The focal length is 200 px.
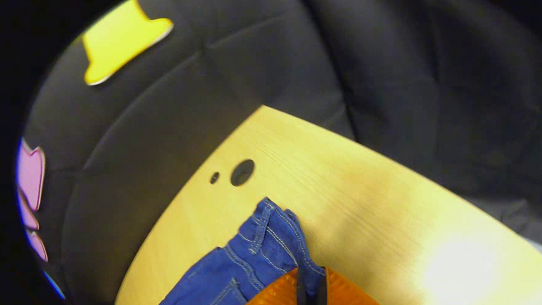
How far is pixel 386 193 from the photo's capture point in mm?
190

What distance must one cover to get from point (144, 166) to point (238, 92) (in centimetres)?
26.7

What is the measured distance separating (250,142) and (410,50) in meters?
0.427

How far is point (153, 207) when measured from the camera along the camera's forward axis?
15.65 inches

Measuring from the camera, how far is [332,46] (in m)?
0.436

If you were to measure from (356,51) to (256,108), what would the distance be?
302 millimetres

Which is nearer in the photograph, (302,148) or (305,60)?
(302,148)

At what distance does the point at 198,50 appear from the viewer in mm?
305

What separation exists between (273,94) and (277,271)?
43.4 centimetres

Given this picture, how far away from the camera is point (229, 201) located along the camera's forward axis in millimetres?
319

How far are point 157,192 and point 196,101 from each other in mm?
240

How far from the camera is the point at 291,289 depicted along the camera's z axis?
87mm

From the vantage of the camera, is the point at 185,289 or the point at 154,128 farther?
the point at 154,128

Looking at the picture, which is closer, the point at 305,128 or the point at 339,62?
the point at 305,128

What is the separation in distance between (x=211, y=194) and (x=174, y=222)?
4.93 inches

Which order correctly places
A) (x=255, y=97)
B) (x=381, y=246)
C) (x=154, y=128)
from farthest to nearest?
1. (x=255, y=97)
2. (x=154, y=128)
3. (x=381, y=246)

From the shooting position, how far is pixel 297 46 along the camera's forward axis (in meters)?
0.420

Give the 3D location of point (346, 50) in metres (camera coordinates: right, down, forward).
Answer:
(0.175, -0.313, 0.421)

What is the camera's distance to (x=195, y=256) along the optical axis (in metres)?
0.268

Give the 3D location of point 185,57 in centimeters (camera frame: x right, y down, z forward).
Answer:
(-16.6, -20.5, 29.8)

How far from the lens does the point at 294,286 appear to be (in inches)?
3.64

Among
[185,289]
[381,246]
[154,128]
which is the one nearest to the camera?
[381,246]

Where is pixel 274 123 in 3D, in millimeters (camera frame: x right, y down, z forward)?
(5, -71, 419)
